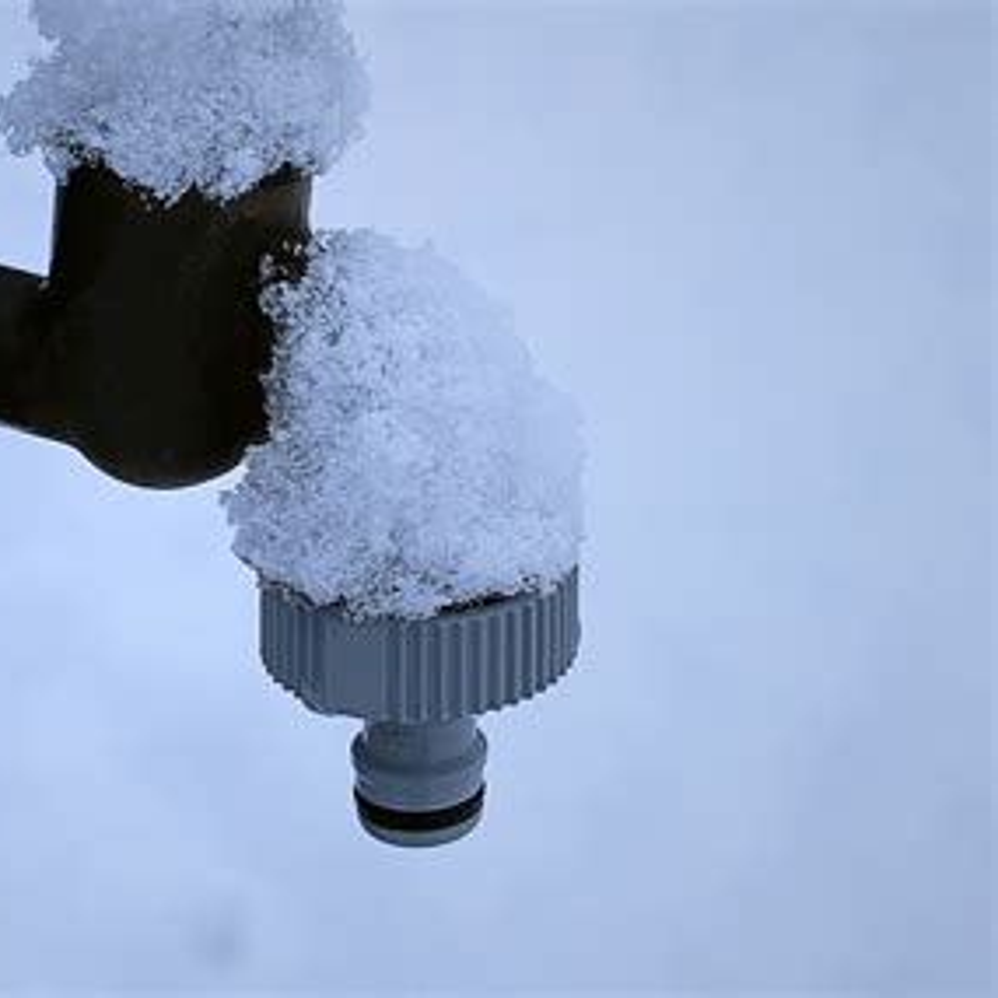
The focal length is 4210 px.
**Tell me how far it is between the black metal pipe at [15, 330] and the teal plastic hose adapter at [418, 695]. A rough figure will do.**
7 cm

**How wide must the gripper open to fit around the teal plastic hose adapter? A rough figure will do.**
3 cm

